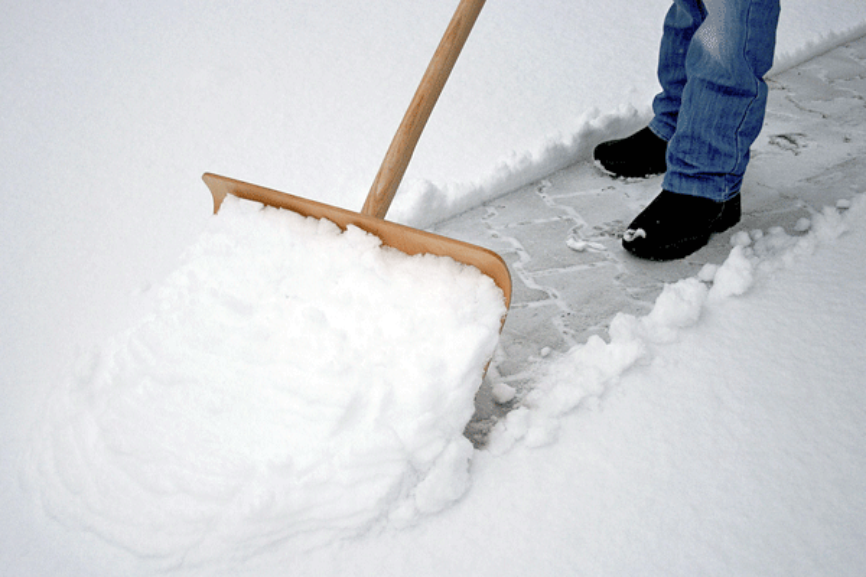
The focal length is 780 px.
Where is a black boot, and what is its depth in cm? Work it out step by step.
Location: (679, 225)
Endpoints: (622, 243), (739, 206)
Size in pixels = √((739 − 622)² + (243 − 206)²) = 123 px
Physical size ≈ 25.0 cm
Distance from the camera = focal length × physical size / size in pixels = 780 × 25.0 / 123 = 158.5 cm
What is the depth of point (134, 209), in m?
1.788
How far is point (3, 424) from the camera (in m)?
1.265
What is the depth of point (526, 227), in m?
1.787
